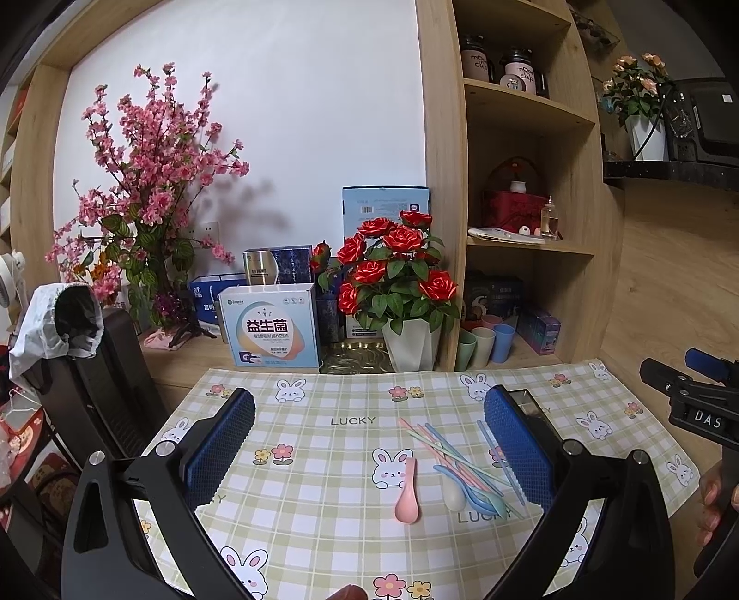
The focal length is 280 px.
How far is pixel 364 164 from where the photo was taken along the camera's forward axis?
858mm

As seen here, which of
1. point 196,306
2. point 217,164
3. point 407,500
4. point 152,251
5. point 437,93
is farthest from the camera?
point 196,306

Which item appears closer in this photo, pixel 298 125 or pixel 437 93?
pixel 437 93

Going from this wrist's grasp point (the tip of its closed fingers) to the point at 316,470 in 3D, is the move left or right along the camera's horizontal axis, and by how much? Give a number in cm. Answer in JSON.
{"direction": "left", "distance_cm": 8.9}

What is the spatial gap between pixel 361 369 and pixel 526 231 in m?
0.634

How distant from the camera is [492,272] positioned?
955 millimetres

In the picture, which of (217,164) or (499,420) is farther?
(217,164)

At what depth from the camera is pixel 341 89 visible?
29.70 inches

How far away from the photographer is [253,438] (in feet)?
1.614

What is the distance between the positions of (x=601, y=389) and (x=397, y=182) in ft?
2.937

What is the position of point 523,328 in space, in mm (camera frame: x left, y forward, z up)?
(-560, 914, -77)

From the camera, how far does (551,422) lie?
1.608ft

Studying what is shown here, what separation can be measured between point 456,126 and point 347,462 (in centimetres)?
71.1

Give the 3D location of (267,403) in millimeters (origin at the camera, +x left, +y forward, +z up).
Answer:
(230, 602, -222)

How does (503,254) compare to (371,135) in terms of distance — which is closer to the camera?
(371,135)

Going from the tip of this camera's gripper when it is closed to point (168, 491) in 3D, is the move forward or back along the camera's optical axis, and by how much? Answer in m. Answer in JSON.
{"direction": "back", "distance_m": 0.082}

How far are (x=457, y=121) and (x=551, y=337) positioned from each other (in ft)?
2.287

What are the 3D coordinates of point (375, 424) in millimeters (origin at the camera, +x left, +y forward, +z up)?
(-17, 544, -239)

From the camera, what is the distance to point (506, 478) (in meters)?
0.383

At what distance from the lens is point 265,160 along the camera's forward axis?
85.2cm

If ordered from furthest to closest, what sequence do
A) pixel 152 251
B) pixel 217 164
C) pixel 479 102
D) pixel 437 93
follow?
pixel 152 251 > pixel 217 164 > pixel 437 93 > pixel 479 102

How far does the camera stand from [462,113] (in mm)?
482

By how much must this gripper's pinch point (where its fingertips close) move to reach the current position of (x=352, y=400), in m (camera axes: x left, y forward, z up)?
(0.033, 0.489, -0.178)

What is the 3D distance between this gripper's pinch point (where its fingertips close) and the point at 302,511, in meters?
0.367

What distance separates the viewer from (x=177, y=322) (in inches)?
36.44

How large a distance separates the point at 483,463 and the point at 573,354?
51.3cm

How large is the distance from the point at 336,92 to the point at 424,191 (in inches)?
18.58
